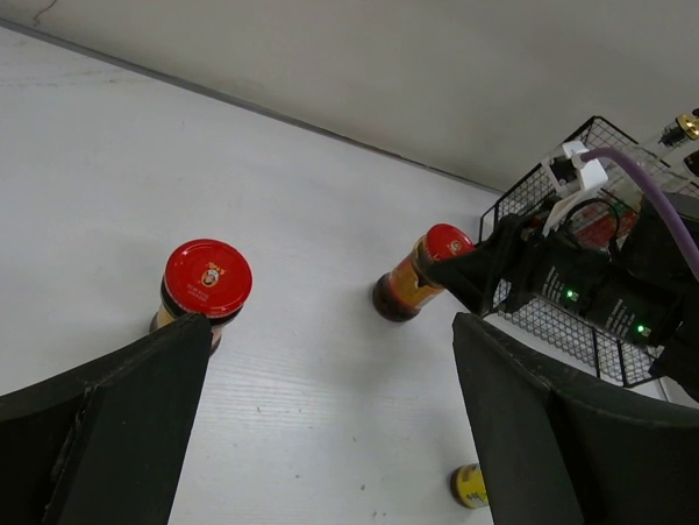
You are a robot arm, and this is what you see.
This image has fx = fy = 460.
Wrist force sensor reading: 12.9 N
> how far away is the surface at column 635, row 235 from the red metal lid at column 448, row 240
In cm, please.
18.6 cm
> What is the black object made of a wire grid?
A wire basket
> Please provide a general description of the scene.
The photo shows a pale work surface beside a plain wall, with two red-lidded jars and a small yellow container on it. A black robotic gripper on the right is at one of the jars, next to a black wire basket holding several items. The dark fingers of another gripper are visible along the lower edge of the view.
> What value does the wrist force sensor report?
12.9 N
